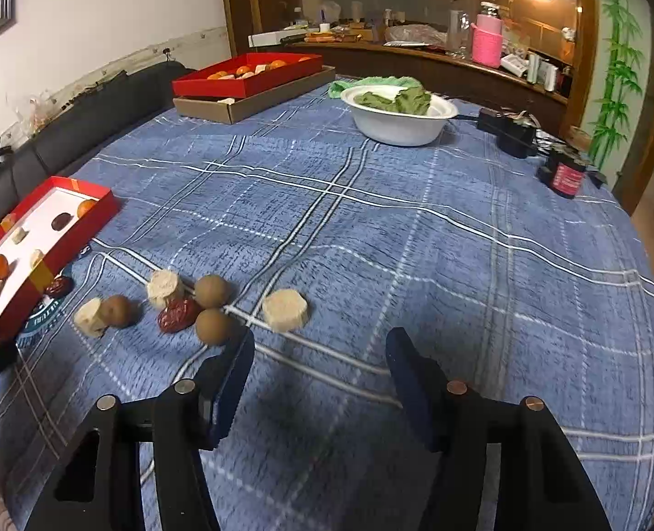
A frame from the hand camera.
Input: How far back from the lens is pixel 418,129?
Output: 286 mm
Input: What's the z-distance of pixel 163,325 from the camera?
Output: 153 mm
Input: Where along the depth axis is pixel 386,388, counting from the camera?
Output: 136 mm
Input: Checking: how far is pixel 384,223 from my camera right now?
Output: 221 mm
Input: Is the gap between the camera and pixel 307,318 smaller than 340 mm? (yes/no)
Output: yes
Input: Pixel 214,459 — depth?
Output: 109 mm
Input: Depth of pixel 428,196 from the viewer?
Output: 245 mm
